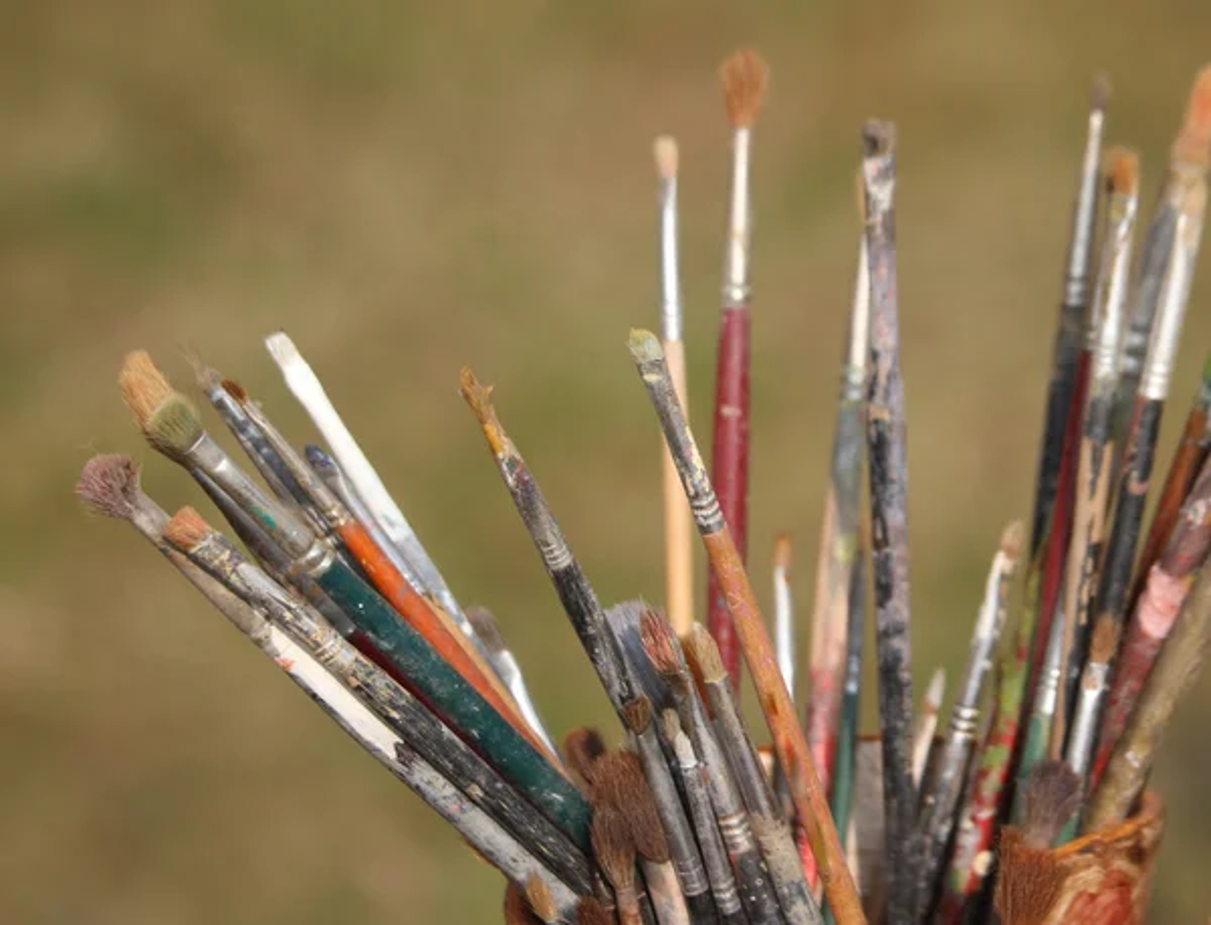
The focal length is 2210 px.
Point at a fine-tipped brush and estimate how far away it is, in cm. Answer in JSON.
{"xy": [733, 340], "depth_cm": 52.3}
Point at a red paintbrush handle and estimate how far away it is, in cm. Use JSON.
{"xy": [731, 465], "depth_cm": 52.7}
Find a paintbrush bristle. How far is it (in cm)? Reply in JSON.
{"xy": [1050, 802], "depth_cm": 46.6}
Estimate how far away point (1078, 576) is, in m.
0.506
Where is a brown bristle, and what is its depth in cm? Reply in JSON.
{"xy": [632, 802], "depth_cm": 43.9}
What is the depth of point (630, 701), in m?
0.438
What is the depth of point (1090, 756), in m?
0.508
